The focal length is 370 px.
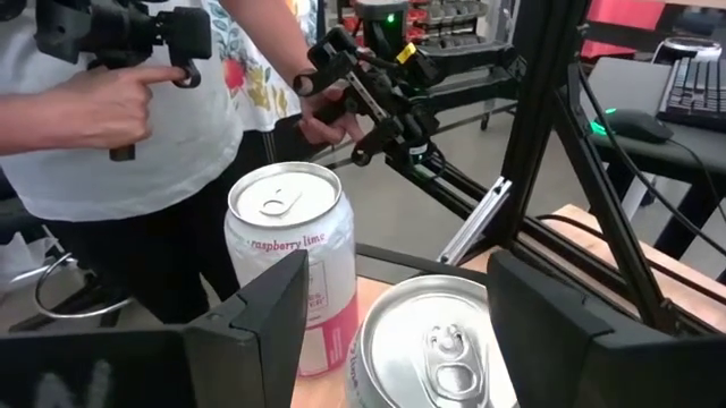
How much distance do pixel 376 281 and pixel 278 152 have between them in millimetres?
1845

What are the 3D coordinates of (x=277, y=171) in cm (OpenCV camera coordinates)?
(-4.8, -1.8, 19.4)

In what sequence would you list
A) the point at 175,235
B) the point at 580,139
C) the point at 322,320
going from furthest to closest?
the point at 175,235 → the point at 580,139 → the point at 322,320

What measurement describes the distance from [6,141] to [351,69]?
38.2 cm

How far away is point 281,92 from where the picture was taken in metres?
1.91

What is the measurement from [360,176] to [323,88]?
1.78 m

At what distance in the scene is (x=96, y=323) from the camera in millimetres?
1354

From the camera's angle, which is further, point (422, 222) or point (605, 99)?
point (422, 222)

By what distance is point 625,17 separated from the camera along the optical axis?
9.617 ft

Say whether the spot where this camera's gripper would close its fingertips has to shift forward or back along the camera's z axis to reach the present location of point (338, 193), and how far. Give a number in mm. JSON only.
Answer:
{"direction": "forward", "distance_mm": 70}

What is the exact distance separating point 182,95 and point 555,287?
0.60 m

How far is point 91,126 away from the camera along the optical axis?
37.8 cm

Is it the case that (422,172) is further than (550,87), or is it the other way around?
(422,172)

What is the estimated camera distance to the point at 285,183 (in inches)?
7.38

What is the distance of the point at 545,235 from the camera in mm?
527

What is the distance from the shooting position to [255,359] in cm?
6.3

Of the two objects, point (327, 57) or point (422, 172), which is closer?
point (327, 57)

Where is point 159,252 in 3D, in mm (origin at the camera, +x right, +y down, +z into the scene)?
(-411, 92, 720)

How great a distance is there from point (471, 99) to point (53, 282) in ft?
5.96

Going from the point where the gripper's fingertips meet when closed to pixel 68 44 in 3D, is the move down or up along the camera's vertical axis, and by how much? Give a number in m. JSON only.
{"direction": "up", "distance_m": 0.166}

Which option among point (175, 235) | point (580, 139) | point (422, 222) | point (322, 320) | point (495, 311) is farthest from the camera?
point (422, 222)

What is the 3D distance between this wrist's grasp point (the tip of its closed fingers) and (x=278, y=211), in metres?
0.08

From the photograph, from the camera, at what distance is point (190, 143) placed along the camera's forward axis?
60.6cm

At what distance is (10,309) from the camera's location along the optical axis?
1.45 metres

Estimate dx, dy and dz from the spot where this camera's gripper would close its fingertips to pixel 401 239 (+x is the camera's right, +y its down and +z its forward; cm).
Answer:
(15.5, 14.6, 167.8)

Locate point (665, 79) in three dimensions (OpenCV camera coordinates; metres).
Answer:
(0.783, -0.331, 0.950)

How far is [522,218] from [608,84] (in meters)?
0.68
